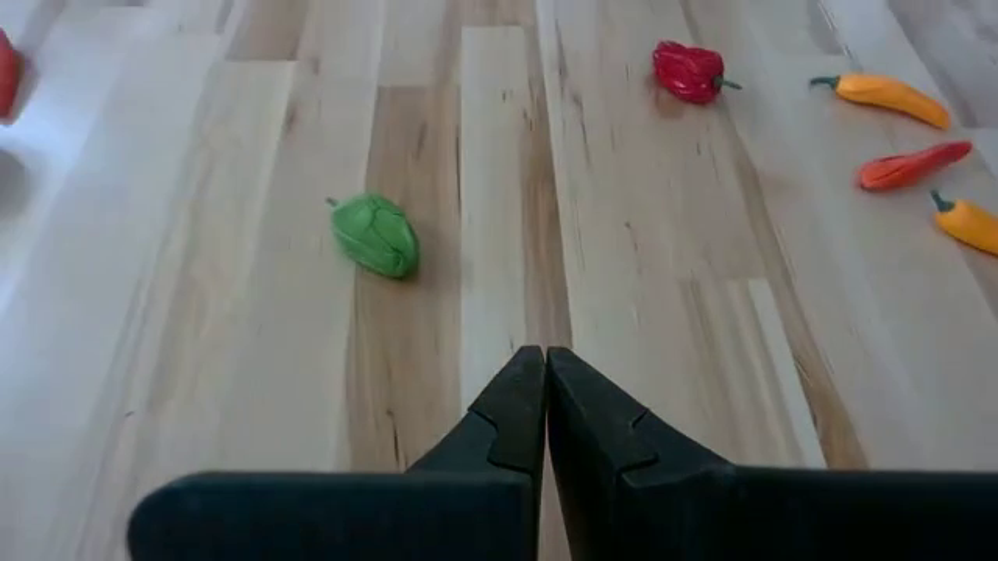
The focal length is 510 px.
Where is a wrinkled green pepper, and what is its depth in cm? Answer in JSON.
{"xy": [375, 236], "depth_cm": 19.9}
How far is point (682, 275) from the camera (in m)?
0.216
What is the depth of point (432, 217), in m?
0.225
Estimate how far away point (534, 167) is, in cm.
24.0
